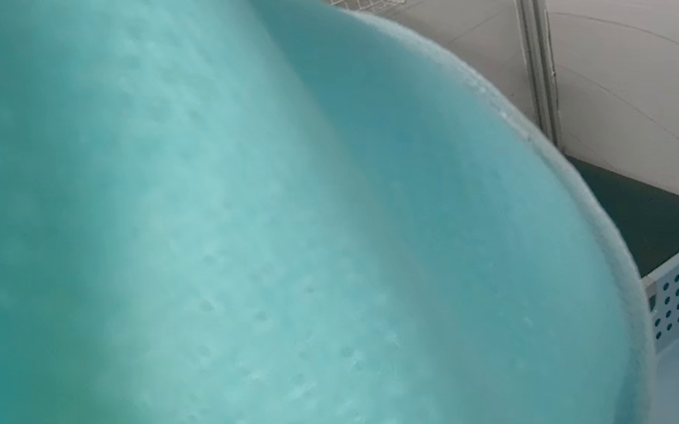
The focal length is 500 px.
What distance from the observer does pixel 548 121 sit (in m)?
0.854

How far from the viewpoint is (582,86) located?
2.535 ft

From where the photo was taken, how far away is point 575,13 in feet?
2.432

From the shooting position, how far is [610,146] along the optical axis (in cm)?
75.5

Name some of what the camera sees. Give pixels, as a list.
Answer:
- laundry bag [186,285]

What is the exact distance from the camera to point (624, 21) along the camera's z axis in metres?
0.651
